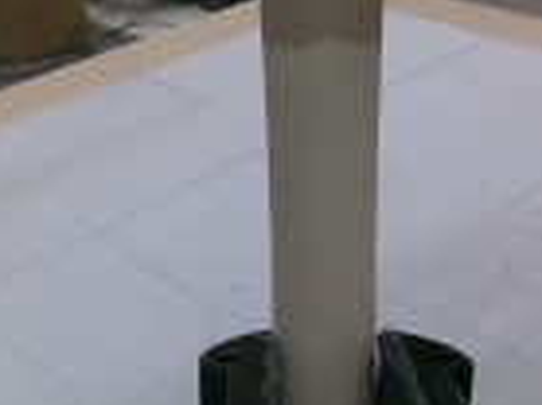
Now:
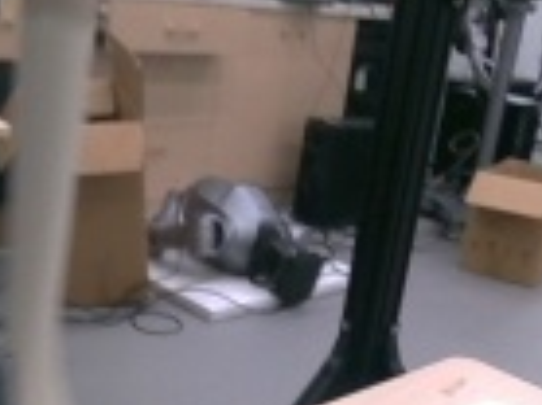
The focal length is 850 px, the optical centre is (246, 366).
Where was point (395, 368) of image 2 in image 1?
hidden
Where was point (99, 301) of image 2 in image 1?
[40, 52]
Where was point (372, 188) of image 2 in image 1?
out of view
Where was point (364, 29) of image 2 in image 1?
out of view
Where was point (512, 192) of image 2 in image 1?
out of view
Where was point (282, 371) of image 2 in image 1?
hidden
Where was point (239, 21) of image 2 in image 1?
out of view
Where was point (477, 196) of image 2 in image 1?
out of view
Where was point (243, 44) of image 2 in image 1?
out of view
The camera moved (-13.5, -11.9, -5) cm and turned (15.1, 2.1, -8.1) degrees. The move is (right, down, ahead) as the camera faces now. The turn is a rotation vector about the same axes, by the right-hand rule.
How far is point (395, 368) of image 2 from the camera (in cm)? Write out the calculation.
In image 1: hidden, so can't triangulate
Depth by eye: about 158.4 cm
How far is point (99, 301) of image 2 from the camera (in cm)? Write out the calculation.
In image 1: (40, 52)
Lens distortion: small
With the camera's turn undone = (40, 52) rotated by (-15.1, -2.1, 8.1) degrees = (49, 261)
Parallax in x = 49 - 99 = -50 px
Pixels from centre = 49 - 246 = -197 px
Depth = (focal length * move right - pixels from centre * move ahead) / parallax = (850 * (-13.5) - (-197) * (-5)) / (-50) = (-11475 - 985) / (-50) = -12460 / (-50) = 249.2 cm
